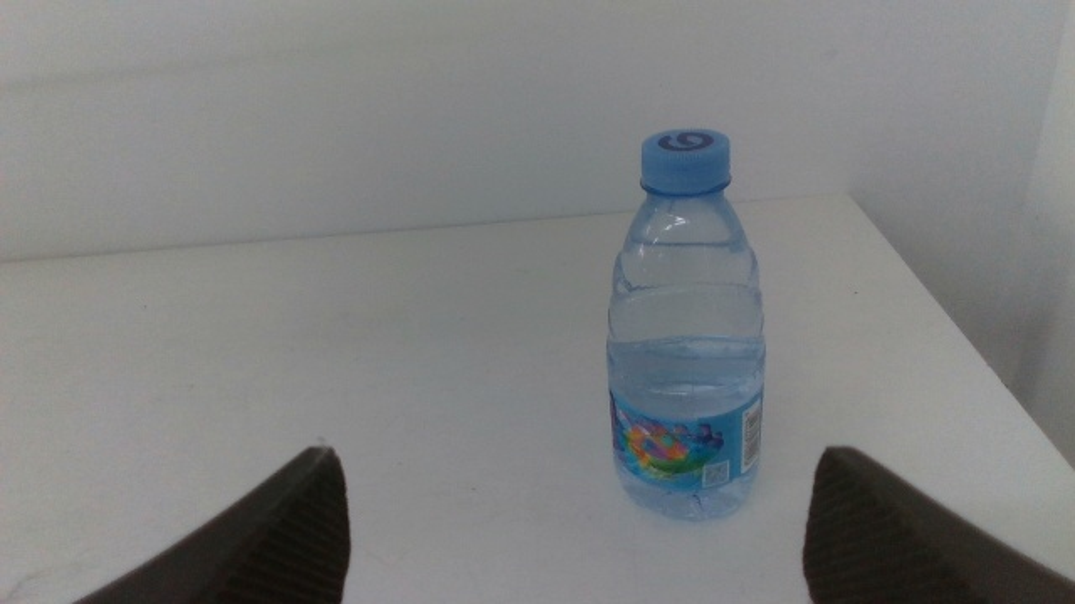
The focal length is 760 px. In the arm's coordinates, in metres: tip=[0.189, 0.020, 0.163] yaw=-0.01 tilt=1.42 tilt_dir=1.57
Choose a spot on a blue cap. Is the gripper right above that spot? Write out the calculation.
Blue cap: at (686, 165)
Spot straight below the gripper: below the picture
Offset right in the picture ≈ 0.041 m
Offset up in the picture ≈ 0.153 m
Picture right, in the arm's axes = (cos(yaw), sin(yaw)) = (cos(-0.01), sin(-0.01)) = (1.000, -0.010)
Picture up, in the arm's axes = (-sin(yaw), cos(yaw)) = (0.010, 1.000)
Move = offset right × picture right + offset up × picture up = 0.041 × (1.000, -0.010) + 0.153 × (0.010, 1.000) = (0.043, 0.153) m
Goal = tip + move = (0.189, 0.020) + (0.043, 0.153) = (0.232, 0.173) m
Length of the move = √(0.043² + 0.153²) = 0.159 m
Lined up (within 0.02 m)? 0.159 ≥ 0.02, so no
